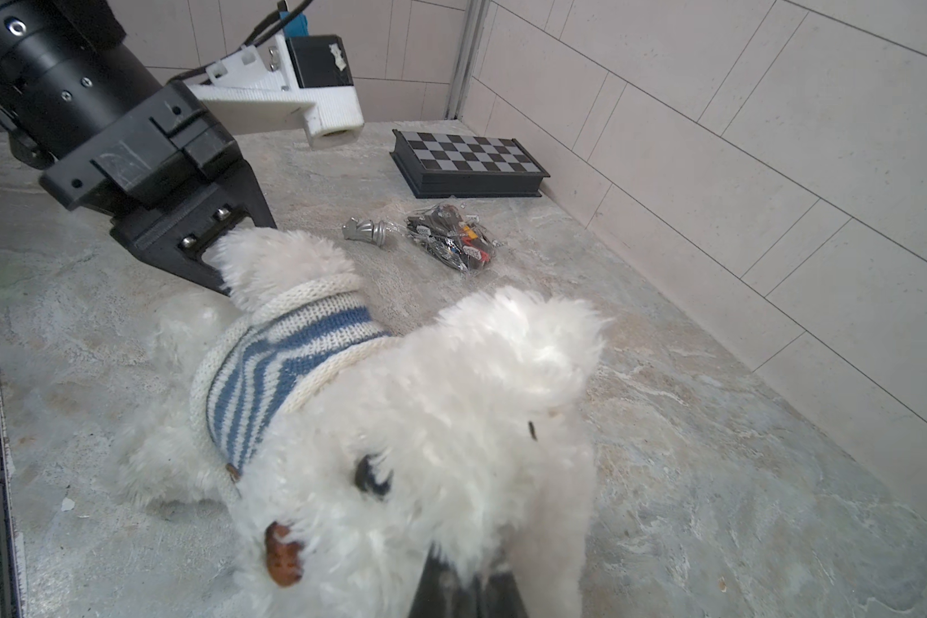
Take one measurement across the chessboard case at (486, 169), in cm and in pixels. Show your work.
Physical size ≈ 25.8 cm
Edge pixels: (395, 162), (548, 174)
Size in pixels = √((548 - 395)² + (174 - 162)²) = 153 px
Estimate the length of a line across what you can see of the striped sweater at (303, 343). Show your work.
Physical size ≈ 8.4 cm
Edge pixels: (209, 432), (358, 292)
Size in pixels = √((358 - 209)² + (432 - 292)²) = 204 px
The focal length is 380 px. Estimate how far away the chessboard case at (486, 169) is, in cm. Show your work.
Depth = focal length · physical size / size in pixels = 380 · 25.8 / 153 = 64.1 cm
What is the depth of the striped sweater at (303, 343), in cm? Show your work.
Depth = focal length · physical size / size in pixels = 380 · 8.4 / 204 = 15.6 cm
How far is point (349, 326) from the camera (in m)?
0.150
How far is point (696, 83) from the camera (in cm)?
51.1
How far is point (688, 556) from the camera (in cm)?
33.2
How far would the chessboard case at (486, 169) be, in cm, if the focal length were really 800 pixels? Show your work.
Depth = focal length · physical size / size in pixels = 800 · 25.8 / 153 = 134.9 cm
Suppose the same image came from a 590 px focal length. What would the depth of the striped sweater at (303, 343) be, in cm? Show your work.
Depth = focal length · physical size / size in pixels = 590 · 8.4 / 204 = 24.3 cm
